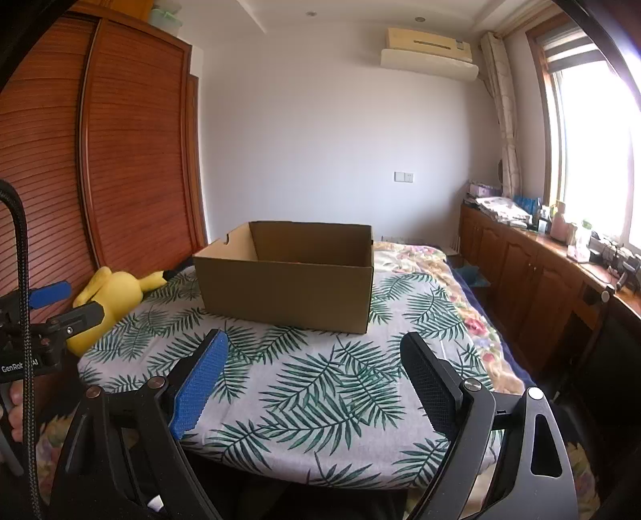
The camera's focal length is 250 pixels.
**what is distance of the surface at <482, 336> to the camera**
70.1 cm

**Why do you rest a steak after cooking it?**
So it keeps its juices

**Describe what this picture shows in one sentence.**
A bedroom seen from a gripper camera, with an open cardboard box on a leaf-patterned bed cover, a wooden wardrobe on the left and a bright window over wooden cabinets on the right.

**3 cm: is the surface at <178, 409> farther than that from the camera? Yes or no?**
yes

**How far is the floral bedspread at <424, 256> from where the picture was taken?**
132.8 cm

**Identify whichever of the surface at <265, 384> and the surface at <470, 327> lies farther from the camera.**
the surface at <470, 327>

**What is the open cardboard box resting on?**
The bed

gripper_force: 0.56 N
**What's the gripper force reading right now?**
The gripper force reads 0.56 N.

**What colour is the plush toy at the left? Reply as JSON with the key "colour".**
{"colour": "yellow"}

